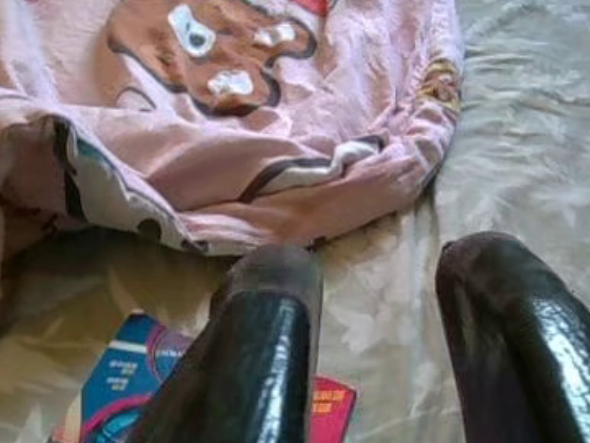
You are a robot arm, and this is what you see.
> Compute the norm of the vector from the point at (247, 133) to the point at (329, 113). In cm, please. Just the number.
11.0
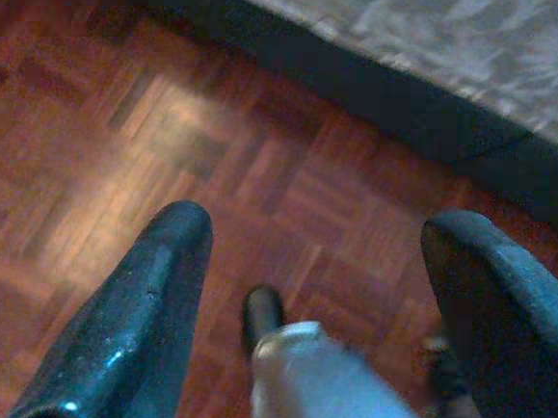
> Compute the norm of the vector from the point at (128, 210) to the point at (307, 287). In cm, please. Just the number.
32.5
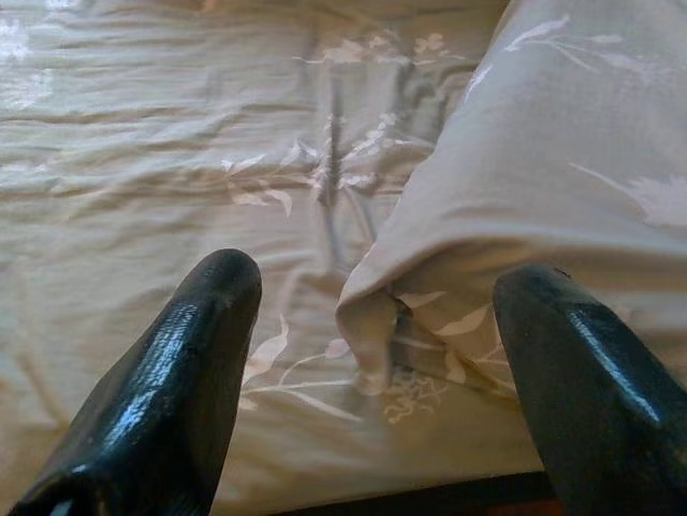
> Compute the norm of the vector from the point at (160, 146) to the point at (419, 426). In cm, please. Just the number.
37.6
